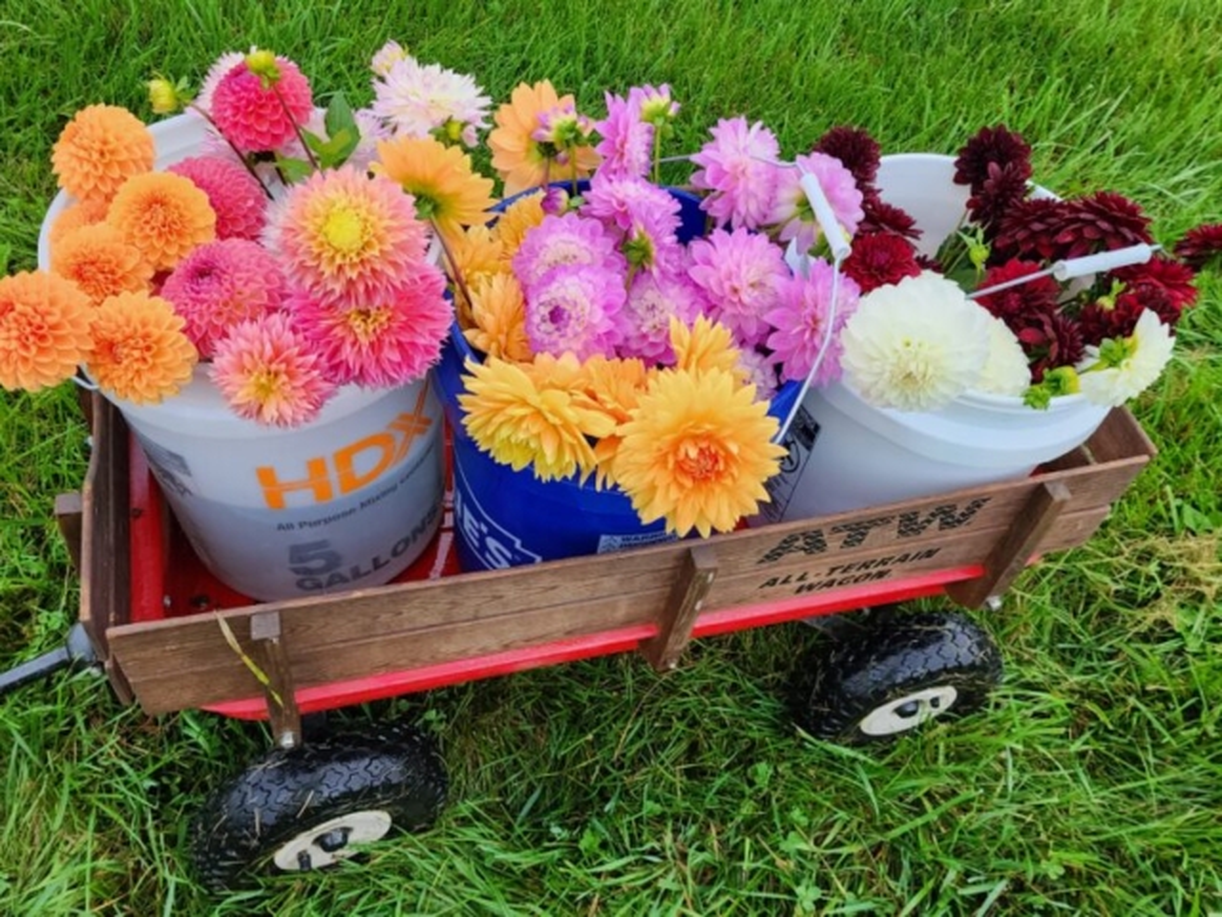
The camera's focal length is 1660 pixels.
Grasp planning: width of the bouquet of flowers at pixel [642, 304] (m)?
0.33 m
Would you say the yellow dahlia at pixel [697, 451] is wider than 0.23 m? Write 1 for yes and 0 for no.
0
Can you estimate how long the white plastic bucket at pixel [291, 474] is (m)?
0.41 m
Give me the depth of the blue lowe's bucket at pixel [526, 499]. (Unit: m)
1.30 m
